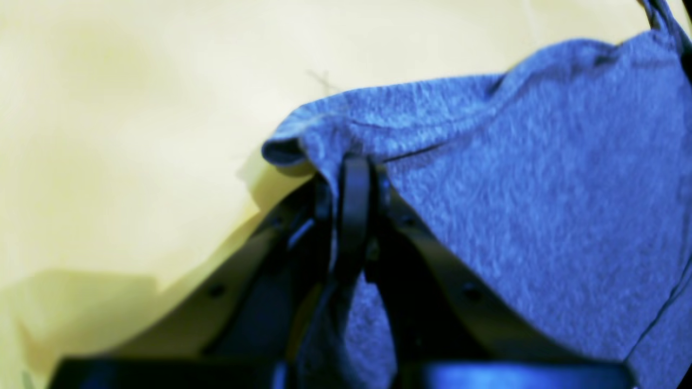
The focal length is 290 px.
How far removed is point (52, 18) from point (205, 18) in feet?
0.17

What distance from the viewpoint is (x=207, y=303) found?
6.0 centimetres

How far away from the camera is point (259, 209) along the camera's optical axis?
5.00 inches

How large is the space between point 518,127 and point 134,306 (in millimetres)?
204

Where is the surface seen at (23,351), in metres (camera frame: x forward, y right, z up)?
(0.094, -0.108, -0.051)

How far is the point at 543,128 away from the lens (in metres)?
0.18

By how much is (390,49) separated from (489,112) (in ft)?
0.21

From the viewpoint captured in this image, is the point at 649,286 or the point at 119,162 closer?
the point at 119,162

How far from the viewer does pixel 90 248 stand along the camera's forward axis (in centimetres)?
10.3

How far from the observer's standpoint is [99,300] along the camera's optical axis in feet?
0.34

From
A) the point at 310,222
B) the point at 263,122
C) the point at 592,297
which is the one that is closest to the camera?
the point at 310,222

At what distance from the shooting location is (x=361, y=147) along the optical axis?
12.4cm

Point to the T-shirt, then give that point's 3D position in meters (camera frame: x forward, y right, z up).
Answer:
(540, 188), at (0.172, 0.111, 0.005)

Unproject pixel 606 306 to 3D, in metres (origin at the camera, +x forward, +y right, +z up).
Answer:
(0.185, 0.163, -0.070)

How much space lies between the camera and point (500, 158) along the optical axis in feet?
0.53

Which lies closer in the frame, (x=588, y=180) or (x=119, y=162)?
(x=119, y=162)

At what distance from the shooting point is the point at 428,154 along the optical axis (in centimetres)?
14.6

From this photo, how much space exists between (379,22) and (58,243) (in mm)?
168
